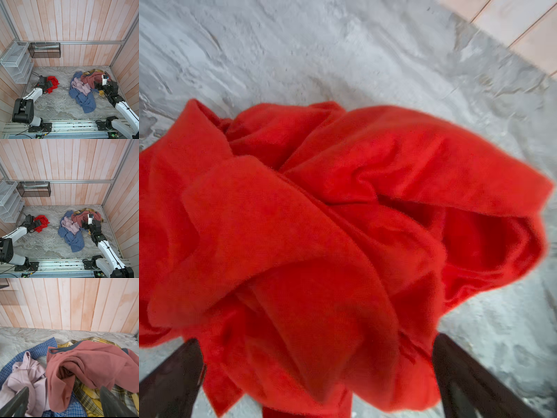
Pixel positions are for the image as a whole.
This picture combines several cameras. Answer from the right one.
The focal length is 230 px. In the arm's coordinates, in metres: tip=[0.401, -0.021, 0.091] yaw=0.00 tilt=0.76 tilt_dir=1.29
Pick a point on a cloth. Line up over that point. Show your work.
Cloth: pixel (314, 217)
Spot straight below the gripper: (315, 350)
Error right in the picture ≈ -0.004 m
Error up in the picture ≈ 0.047 m
Picture right, in the arm's axes = (cos(yaw), sin(yaw)) = (cos(0.00), sin(0.00)) = (1.000, 0.000)
Picture up, in the arm's axes = (-sin(yaw), cos(yaw)) = (0.000, 1.000)
Move = error right × picture right + error up × picture up = -0.004 × (1.000, 0.000) + 0.047 × (0.000, 1.000) = (-0.004, 0.047) m
Goal = tip + move = (0.401, -0.021) + (-0.004, 0.047) = (0.397, 0.026) m
Distance to move = √((-0.004)² + 0.047²) = 0.047 m
Already lined up (within 0.02 m)? 0.047 ≥ 0.02, so no
